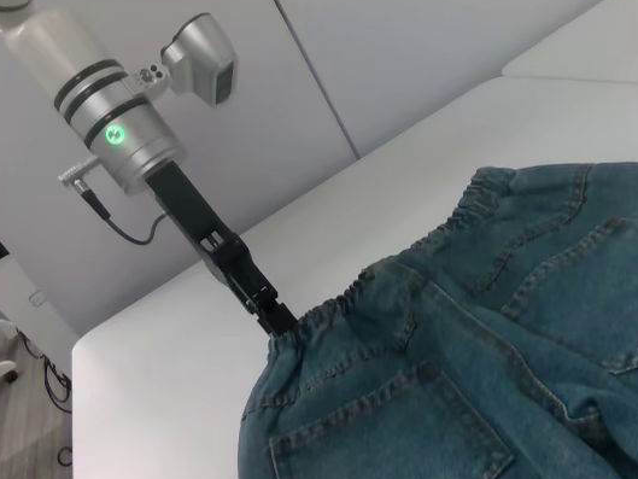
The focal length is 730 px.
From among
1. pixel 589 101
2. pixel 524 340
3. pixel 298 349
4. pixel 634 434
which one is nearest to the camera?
pixel 634 434

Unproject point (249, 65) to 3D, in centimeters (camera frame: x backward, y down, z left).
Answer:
(-82.0, -19.3, 7.7)

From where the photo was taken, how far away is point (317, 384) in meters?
0.479

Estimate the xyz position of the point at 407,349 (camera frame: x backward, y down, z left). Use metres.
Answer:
(-0.460, 0.070, -0.056)

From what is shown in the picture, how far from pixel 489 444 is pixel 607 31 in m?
0.628

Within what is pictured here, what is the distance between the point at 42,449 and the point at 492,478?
238.4cm

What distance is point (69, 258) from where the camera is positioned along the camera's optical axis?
0.850m

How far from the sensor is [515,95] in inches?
31.82

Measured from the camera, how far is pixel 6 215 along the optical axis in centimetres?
81.8

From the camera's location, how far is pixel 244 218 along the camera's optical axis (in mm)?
877

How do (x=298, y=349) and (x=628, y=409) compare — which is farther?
(x=298, y=349)

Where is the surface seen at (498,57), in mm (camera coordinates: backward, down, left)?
(-912, -227, -224)

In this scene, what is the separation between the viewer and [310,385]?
48.1cm

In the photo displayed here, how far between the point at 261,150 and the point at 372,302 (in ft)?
1.292

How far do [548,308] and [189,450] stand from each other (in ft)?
0.871

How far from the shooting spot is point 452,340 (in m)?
0.426

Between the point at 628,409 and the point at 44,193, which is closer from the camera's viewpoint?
the point at 628,409

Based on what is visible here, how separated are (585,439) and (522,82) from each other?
1.963ft

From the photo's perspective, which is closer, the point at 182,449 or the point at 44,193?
the point at 182,449

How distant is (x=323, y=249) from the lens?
70.6 centimetres

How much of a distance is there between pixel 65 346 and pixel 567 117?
1.391m

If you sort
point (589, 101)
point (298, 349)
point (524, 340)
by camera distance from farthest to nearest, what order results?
point (589, 101) > point (298, 349) > point (524, 340)

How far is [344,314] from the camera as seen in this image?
1.709ft
